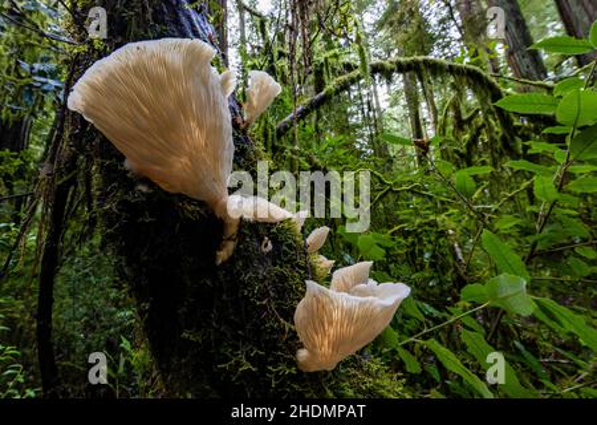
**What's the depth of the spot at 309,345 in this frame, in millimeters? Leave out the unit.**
308

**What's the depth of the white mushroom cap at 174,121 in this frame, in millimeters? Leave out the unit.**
288

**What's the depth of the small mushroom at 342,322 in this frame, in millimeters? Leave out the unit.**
301

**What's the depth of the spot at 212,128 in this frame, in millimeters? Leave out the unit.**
301

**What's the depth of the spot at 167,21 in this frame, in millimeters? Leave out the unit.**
390

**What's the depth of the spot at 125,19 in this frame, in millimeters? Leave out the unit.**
380

